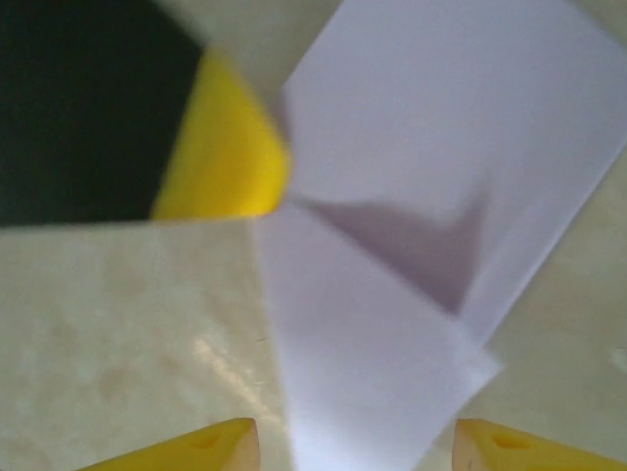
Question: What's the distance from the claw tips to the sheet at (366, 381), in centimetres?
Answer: 7.0 cm

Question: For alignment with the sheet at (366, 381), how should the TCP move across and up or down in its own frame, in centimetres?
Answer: right: 0.4 cm, down: 3.5 cm

